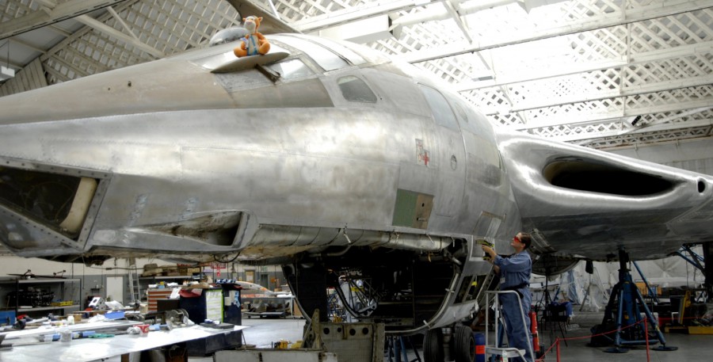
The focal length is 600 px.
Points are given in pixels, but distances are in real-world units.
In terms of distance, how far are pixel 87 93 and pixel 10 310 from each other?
545 inches

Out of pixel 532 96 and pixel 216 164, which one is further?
pixel 532 96

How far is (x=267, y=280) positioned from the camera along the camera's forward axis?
2884 centimetres

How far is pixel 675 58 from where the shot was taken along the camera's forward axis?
59.6ft

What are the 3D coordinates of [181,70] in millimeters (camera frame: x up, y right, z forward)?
(742, -1169, 4035)

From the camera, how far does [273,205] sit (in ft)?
12.7

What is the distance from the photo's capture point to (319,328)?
570 centimetres

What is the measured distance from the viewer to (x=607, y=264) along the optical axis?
30484 mm

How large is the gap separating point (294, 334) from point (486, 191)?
10.9 meters

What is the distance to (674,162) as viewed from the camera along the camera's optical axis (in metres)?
30.0

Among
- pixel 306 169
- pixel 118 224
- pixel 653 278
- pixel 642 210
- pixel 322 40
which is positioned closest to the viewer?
pixel 118 224

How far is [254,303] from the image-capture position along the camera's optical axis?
24484 millimetres

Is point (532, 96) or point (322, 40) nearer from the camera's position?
point (322, 40)

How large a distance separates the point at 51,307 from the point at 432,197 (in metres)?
13.9

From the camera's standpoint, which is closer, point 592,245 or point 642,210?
point 642,210

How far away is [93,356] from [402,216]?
388cm

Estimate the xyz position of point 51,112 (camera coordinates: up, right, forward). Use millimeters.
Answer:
(362, -1620, 3207)

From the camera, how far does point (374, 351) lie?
18.7ft

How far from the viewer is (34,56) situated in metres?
19.8

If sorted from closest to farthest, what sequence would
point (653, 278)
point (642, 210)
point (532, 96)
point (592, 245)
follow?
point (642, 210), point (592, 245), point (532, 96), point (653, 278)

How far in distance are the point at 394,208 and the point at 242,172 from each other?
145cm

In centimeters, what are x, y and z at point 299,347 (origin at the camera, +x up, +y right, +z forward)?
(-168, -58, 611)

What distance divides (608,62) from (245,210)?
17.3m
